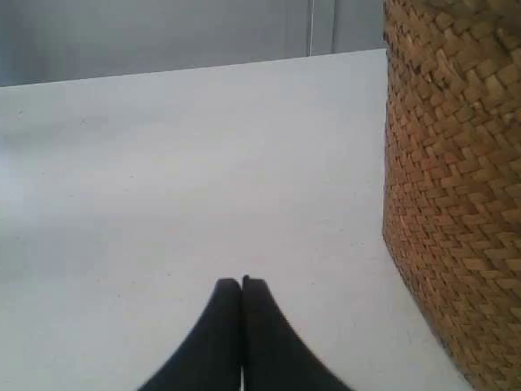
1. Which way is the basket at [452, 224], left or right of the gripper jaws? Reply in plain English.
Confirmed: right.
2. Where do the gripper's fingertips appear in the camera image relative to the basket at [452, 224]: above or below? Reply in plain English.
In the camera image, the gripper's fingertips are below the basket at [452, 224].
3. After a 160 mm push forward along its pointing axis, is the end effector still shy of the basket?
No
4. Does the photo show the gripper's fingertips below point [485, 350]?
No.
